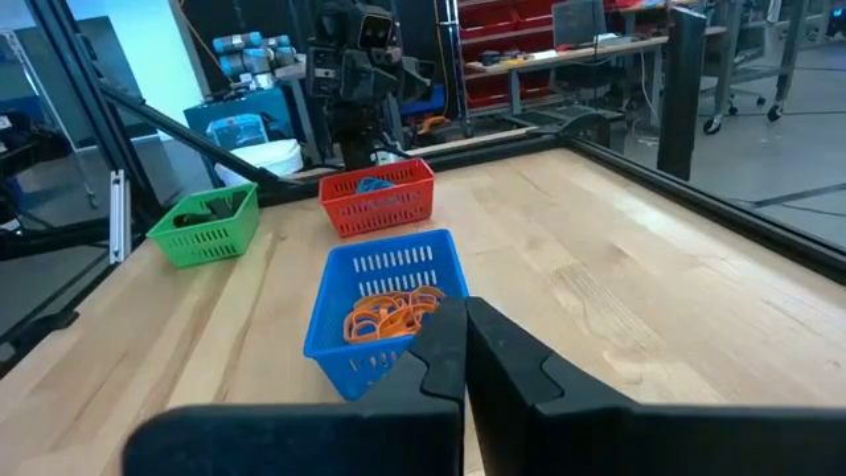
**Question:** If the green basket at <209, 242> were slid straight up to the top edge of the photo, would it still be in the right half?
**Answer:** No.

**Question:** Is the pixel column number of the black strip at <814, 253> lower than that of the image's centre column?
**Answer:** No.

